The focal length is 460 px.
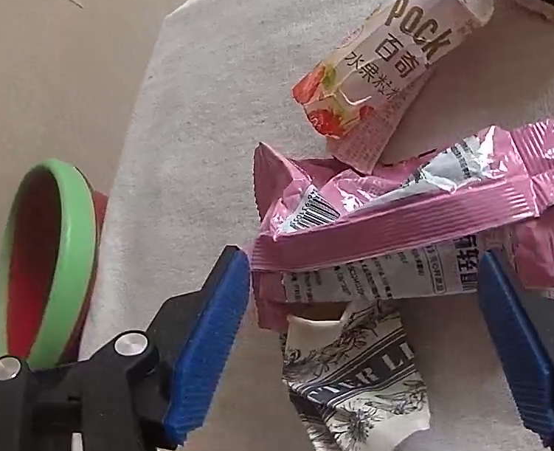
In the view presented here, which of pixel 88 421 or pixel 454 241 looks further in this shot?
pixel 454 241

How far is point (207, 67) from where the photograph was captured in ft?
1.083

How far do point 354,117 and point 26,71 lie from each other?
53.4 cm

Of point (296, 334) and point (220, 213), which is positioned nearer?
point (296, 334)

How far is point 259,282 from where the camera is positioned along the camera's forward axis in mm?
170

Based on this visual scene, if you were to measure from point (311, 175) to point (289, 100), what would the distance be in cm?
10.1

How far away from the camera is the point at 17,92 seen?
527 mm

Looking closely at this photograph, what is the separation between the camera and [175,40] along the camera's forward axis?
1.242 feet

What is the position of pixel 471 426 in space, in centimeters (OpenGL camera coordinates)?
(7.0, -8.1, -15.3)

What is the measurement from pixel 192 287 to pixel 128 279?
0.078 metres

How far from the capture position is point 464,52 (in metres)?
0.191

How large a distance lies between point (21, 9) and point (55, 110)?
0.150 metres

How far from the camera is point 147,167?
0.348m

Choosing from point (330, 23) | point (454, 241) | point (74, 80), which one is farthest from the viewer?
point (74, 80)

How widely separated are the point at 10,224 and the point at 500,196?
54.8cm

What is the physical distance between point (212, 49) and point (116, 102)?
357 millimetres

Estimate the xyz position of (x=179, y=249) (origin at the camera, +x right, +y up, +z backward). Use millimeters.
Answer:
(-64, -17, -294)

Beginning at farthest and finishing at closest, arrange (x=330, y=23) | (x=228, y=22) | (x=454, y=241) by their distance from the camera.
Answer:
(x=228, y=22) > (x=330, y=23) > (x=454, y=241)

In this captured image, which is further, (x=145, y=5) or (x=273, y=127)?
(x=145, y=5)

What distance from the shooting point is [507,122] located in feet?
0.556

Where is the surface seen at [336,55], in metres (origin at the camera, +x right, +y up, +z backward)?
(0.024, 0.072, -0.183)

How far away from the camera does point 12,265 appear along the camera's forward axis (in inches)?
19.84

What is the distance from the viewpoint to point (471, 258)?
13.6 centimetres
